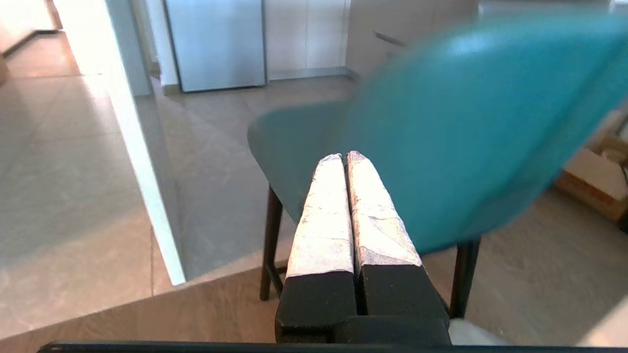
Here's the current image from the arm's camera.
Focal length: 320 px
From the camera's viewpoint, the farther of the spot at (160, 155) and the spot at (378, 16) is the spot at (378, 16).
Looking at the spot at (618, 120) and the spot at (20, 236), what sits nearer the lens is the spot at (20, 236).
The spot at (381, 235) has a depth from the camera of 9.1 cm.
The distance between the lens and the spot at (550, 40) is 22.9 cm.
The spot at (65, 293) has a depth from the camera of 95.8 cm.
